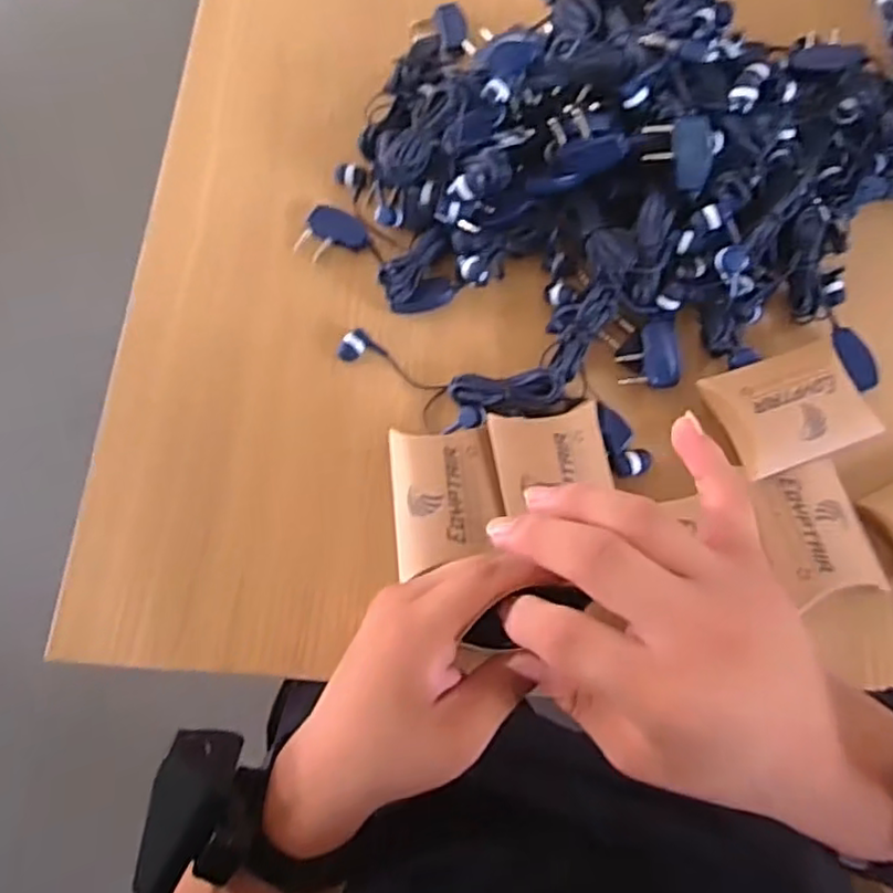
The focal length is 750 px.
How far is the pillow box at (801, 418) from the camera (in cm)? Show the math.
Edges: (696, 385), (884, 429)
True size ≈ 9.6 cm
Size in the image = √((884 - 696)² + (429 - 385)²) = 193 px
Depth = focal length · true size / size in the image = 750 · 9.6 / 193 = 37.3 cm
